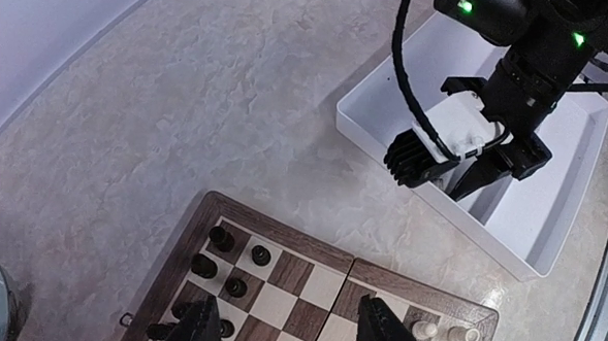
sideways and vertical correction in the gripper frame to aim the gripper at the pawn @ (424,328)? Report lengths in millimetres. 107 right; 149 down
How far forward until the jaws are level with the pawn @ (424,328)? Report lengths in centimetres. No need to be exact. 9
